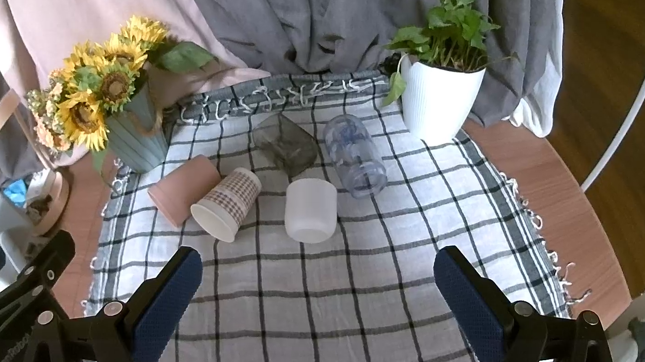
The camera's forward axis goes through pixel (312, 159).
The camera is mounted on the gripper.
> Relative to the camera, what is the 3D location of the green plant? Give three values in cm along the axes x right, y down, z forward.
(21.0, -19.8, 37.0)
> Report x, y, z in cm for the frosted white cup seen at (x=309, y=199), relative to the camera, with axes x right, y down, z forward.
(-0.9, 3.9, 33.9)
